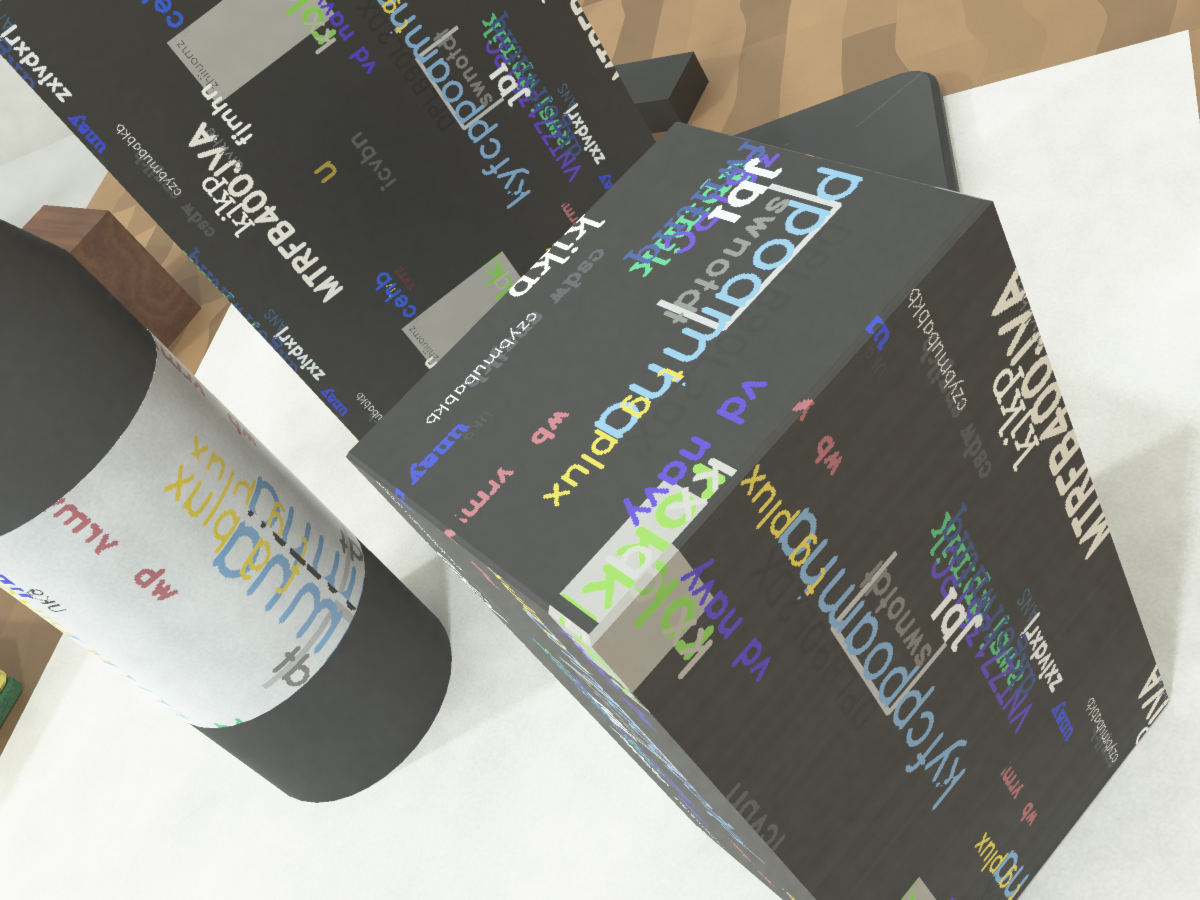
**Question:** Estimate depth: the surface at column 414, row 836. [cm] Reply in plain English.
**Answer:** I'd estimate 31.1 centimeters.

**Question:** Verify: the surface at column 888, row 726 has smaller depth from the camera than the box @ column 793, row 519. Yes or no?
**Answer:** No.

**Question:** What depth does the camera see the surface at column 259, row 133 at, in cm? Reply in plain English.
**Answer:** The camera is 25.5 centimeters from the surface at column 259, row 133.

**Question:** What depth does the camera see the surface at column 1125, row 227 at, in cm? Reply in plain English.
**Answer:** The surface at column 1125, row 227 sits about 32.8 centimeters away.

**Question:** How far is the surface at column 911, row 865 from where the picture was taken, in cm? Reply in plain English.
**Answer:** Roughly 20.9 centimeters.

